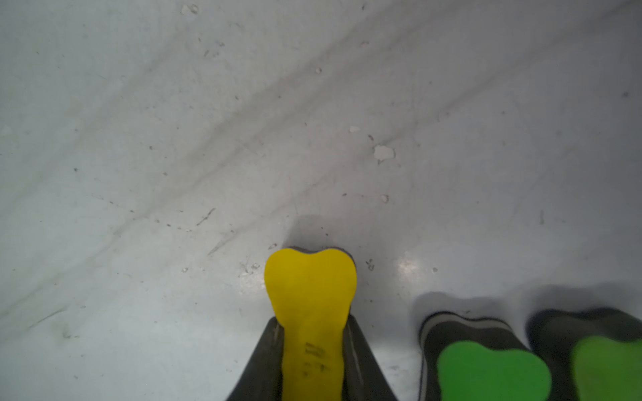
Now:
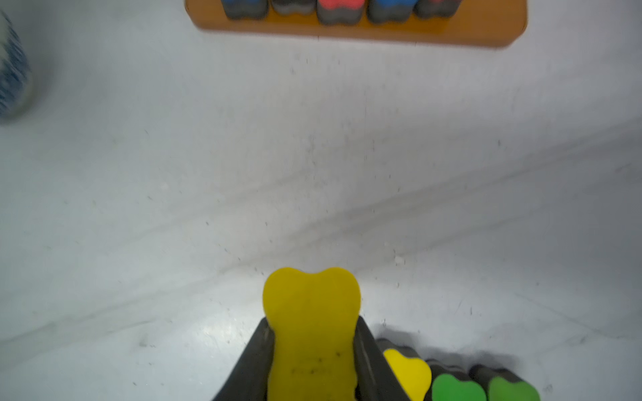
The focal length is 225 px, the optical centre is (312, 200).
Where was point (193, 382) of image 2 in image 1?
[133, 370]
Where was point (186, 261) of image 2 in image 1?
[72, 229]
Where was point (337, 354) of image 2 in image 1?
moved
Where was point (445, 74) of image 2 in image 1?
out of view
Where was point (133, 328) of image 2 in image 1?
[50, 319]
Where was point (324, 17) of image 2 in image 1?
out of view
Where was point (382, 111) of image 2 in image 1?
out of view
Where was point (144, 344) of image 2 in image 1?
[68, 335]
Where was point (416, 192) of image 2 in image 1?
out of view
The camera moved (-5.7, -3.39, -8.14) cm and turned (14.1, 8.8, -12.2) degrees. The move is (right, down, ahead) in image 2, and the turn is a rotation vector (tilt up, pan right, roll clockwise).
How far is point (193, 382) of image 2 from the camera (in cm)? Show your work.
Same point in image 1: (133, 370)
Lens distortion: small, but non-square pixels can throw off triangulation
Estimated depth ≈ 17.5 cm
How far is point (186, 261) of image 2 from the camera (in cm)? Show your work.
Same point in image 1: (72, 229)
Lens distortion: small
With the camera's turn undone = (72, 229) rotated by (-14.1, -8.8, 12.2) degrees = (-37, 230)
Disparity in x = -37 - 186 = -223 px
Pixels from centre = -37 - 312 = -349 px
Depth = (focal length · move right - pixels from centre · move ahead) / disparity = (225 · (-5.7) - (-349) · (-8.14)) / (-223) = (-1282.5 - 2840.86) / (-223) = -4123.36 / (-223) = 18.5 cm
